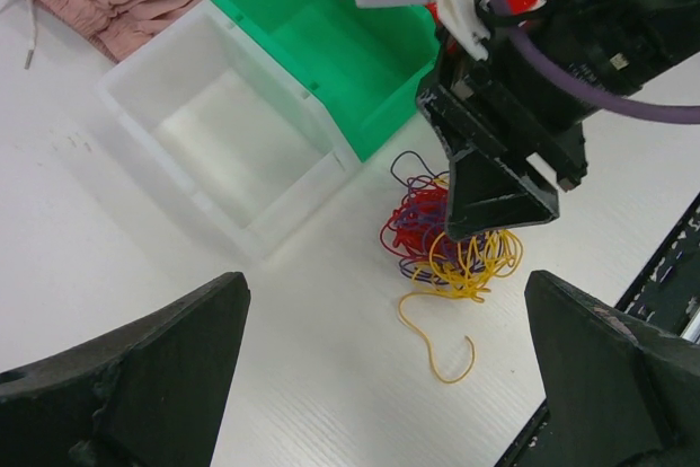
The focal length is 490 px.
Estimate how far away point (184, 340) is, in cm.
10.2
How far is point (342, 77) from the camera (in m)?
0.465
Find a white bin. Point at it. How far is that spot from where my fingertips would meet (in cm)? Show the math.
Where the fingertips would meet: pixel (385, 279), depth ≈ 14.9 cm
White bin: pixel (233, 126), depth ≈ 44.9 cm
Forward = object depth - fingertip depth = 44.9 - 14.9 = 30.0 cm
Right of the fingertips ≈ -14.4 cm
Down from the fingertips ≈ -10.3 cm
Straight-line distance = √(forward² + right² + down²) = √(30.0² + (-14.4)² + (-10.3)²) = 34.8 cm
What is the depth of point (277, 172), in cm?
43.8
